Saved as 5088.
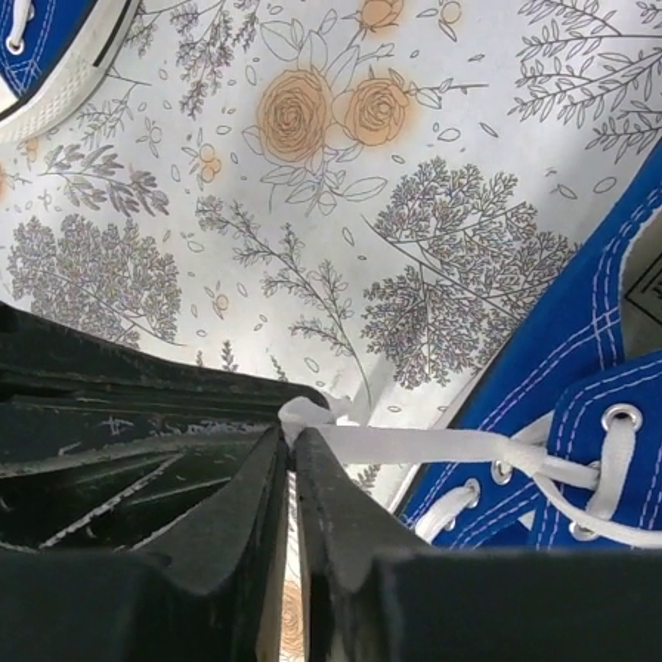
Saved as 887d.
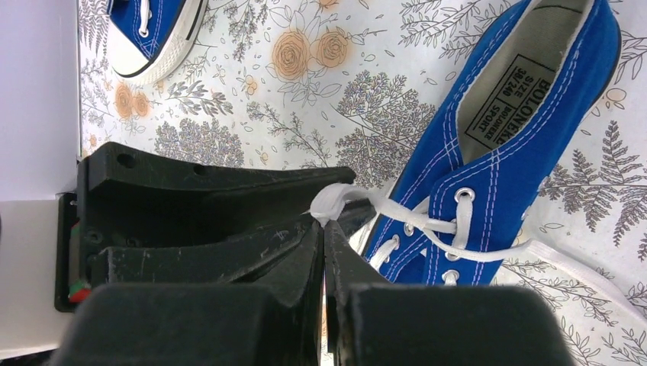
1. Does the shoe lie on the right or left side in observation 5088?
left
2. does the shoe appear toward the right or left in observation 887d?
left
